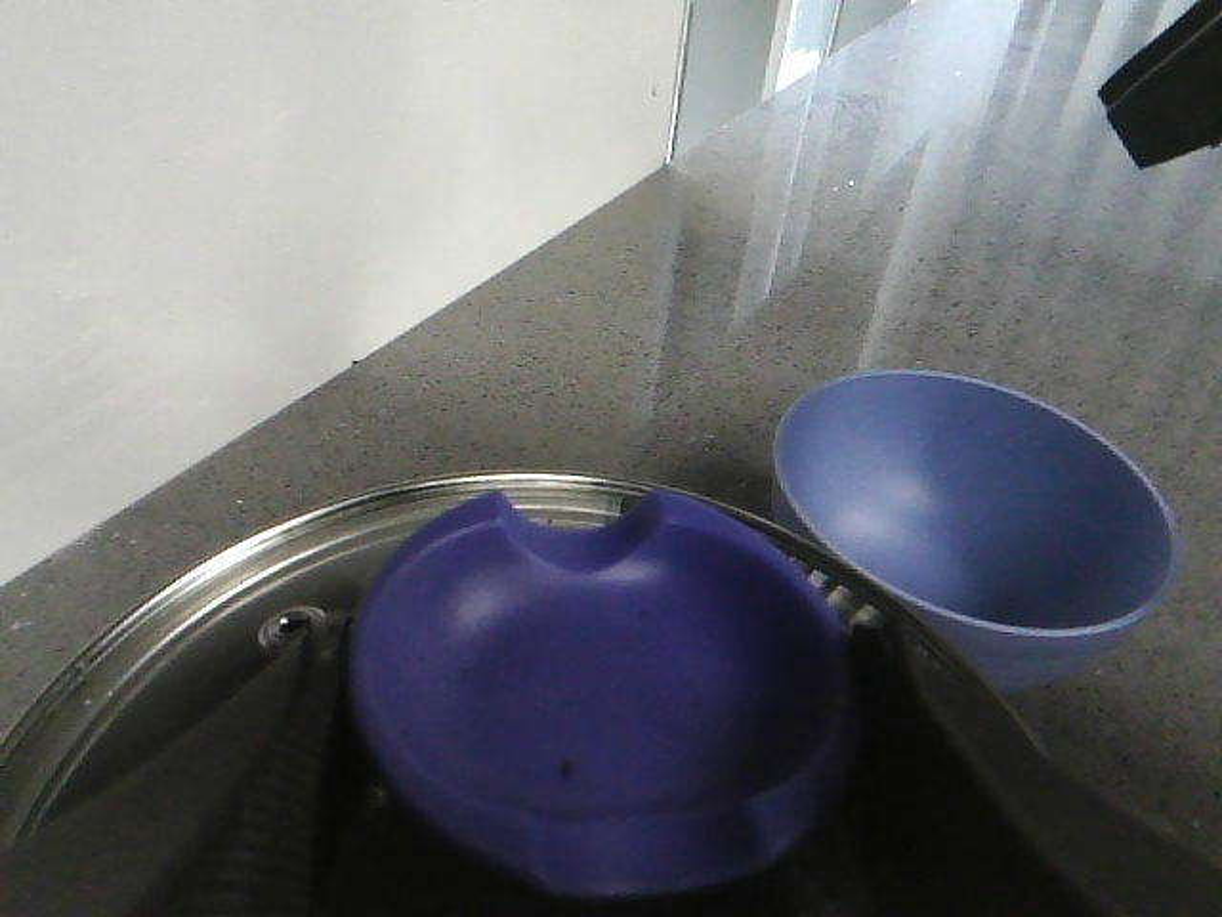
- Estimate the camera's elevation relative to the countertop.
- The camera is at 29.3 cm.
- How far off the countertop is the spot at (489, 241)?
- It's 2.3 cm up.
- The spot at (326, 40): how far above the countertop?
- It's 16.3 cm up.
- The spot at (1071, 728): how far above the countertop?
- It's 0.0 cm up.
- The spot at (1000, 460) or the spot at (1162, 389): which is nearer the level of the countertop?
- The spot at (1162, 389) is lower.
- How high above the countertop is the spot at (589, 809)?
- It's 20.2 cm up.
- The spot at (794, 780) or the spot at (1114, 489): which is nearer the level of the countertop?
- The spot at (1114, 489) is lower.
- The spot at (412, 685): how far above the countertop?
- It's 20.6 cm up.
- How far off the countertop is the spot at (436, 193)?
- It's 7.1 cm up.
